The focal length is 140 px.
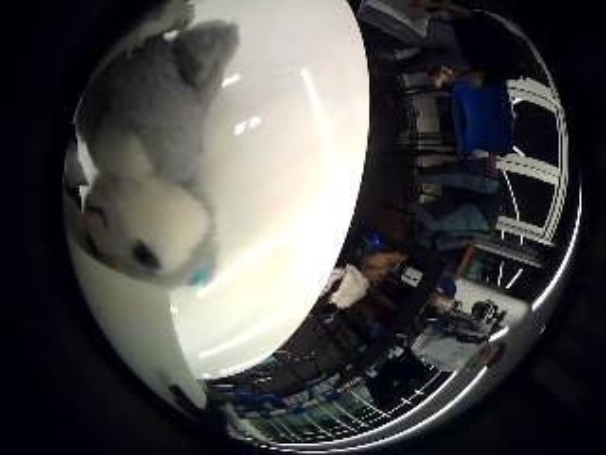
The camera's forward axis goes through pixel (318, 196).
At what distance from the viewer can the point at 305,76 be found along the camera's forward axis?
0.278 ft

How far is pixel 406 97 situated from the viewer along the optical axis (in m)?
1.311

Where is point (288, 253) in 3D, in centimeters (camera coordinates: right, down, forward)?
(-2.6, 4.8, 10.7)

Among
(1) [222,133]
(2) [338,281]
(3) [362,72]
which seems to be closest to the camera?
(1) [222,133]

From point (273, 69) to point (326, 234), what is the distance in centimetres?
13.5

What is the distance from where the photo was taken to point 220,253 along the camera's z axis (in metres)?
0.078

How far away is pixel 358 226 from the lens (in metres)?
1.325

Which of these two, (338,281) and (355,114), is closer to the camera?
(355,114)

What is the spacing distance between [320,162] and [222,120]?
7.2cm

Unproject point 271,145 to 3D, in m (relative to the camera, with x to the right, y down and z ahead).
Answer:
(-0.031, -0.031, 0.084)

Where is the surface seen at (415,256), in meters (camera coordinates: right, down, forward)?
(0.612, 0.410, 0.755)

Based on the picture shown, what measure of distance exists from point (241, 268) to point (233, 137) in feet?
0.293

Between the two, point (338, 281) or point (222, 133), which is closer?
point (222, 133)

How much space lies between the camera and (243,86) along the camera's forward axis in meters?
0.066

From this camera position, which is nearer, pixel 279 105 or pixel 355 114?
pixel 279 105

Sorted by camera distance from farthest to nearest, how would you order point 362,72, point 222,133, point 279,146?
point 362,72 > point 279,146 > point 222,133

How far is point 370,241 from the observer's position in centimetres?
100.0

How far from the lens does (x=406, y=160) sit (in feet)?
4.909

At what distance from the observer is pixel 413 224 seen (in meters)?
2.028

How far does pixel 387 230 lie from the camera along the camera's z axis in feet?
5.471

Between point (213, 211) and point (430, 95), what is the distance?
2.589 metres

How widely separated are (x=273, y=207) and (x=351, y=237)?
1303 millimetres

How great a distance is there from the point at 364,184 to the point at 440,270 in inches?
35.58
